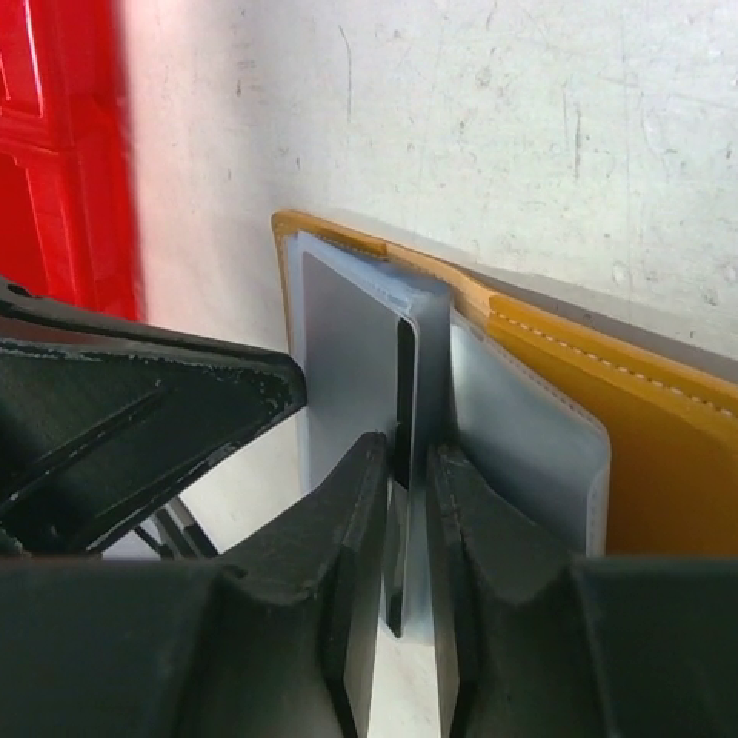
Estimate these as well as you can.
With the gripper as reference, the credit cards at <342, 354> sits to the left.
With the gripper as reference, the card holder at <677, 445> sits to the right.
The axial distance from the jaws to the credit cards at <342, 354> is 1.2 inches.
